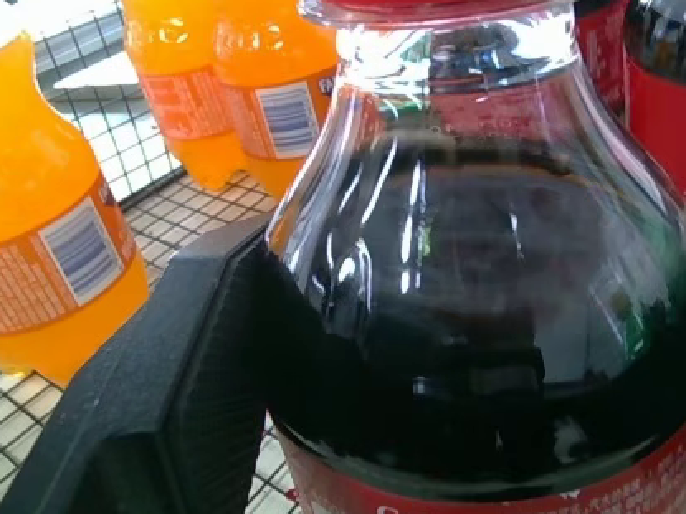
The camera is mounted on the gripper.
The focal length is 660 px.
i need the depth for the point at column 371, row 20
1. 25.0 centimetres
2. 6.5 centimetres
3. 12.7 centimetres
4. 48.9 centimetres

2

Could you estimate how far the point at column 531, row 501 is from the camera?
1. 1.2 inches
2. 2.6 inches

2

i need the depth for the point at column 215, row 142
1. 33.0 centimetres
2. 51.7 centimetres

1

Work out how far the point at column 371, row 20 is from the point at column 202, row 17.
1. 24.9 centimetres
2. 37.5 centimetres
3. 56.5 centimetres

1

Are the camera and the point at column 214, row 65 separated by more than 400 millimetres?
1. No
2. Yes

1

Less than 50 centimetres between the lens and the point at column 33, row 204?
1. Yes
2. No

1

